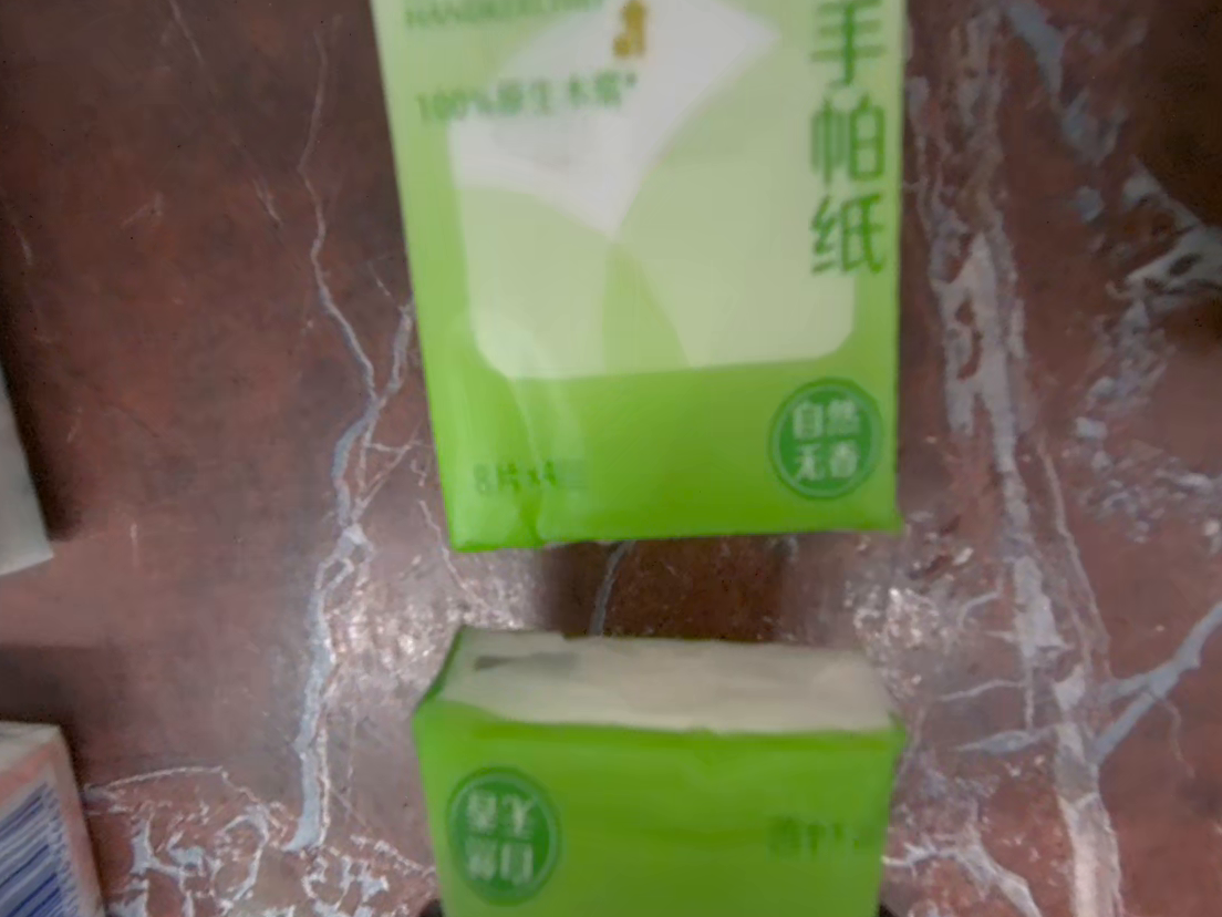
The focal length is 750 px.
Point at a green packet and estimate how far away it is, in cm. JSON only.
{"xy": [654, 824], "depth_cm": 7.3}
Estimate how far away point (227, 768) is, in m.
0.13
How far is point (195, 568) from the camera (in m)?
0.12
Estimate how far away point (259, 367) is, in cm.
11.1
